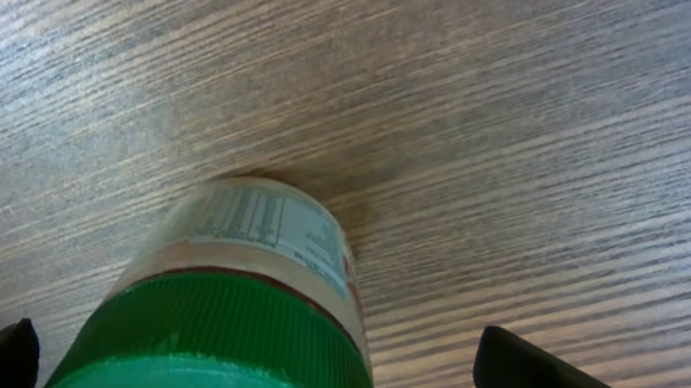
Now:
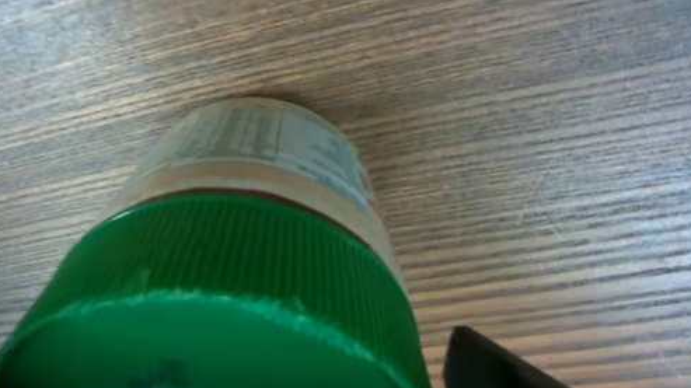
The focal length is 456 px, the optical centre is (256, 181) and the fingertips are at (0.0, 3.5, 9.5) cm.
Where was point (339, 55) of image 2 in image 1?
[357, 131]
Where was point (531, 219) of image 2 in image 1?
[555, 255]
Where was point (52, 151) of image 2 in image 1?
[118, 234]
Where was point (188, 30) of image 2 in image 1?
[226, 123]
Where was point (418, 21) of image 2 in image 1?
[422, 96]
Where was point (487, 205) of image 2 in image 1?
[510, 246]
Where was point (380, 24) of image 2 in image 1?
[390, 101]
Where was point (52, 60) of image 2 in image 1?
[114, 159]
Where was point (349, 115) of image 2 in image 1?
[374, 180]
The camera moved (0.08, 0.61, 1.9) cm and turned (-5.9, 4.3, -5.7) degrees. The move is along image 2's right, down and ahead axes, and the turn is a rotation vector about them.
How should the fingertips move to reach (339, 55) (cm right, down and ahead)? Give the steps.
Same point in image 1: (357, 131)
Lens distortion: small
Without the rotation = (357, 131) rotated by (5.9, -4.3, 5.7) degrees = (330, 93)
Disparity in y = 93 − 55 = 38 px
Pixels from centre = 93 − 181 = -88 px
Depth = (focal length × move down − pixels from centre × move ahead) ÷ disparity = (456 × 0.61 − (-88) × 1.9) ÷ 38 = (278.16 − (-167.2)) ÷ 38 = 445.36 ÷ 38 = 11.7 cm
Right of the camera = (x − centre x) × depth ÷ focal length = (339 − 256) × 11.7 ÷ 456 = 2.1 cm
Down from the camera = (y − centre y) × depth ÷ focal length = (55 − 181) × 11.7 ÷ 456 = -3.2 cm
Offset = (right, down, depth) − fingertips = (2.1, -3.2, 11.7) − (0.0, 3.5, 9.5) = (2.1, -6.7, 2.2) cm
Is that point where the fingertips would close? no
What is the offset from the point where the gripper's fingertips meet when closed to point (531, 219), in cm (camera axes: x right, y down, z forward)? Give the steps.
Same point in image 1: (555, 255)
Lens distortion: small
Without the rotation = (555, 255) rotated by (5.9, -4.3, 5.7) degrees = (499, 231)
Disparity in x = 499 − 531 = -32 px
Pixels from centre = 499 − 256 = 243 px
Depth = (focal length × move right − pixels from centre × move ahead) ÷ disparity = (456 × 0.08 − 243 × 1.9) ÷ (-32) = (36.48 − 461.7) ÷ (-32) = -425.22 ÷ (-32) = 13.3 cm
Right of the camera = (x − centre x) × depth ÷ focal length = (531 − 256) × 13.3 ÷ 456 = 8.0 cm
Down from the camera = (y − centre y) × depth ÷ focal length = (219 − 181) × 13.3 ÷ 456 = 1.1 cm
Offset = (right, down, depth) − fingertips = (8.0, 1.1, 13.3) − (0.0, 3.5, 9.5) = (8.0, -2.4, 3.8) cm
Is that point where the fingertips would close? no
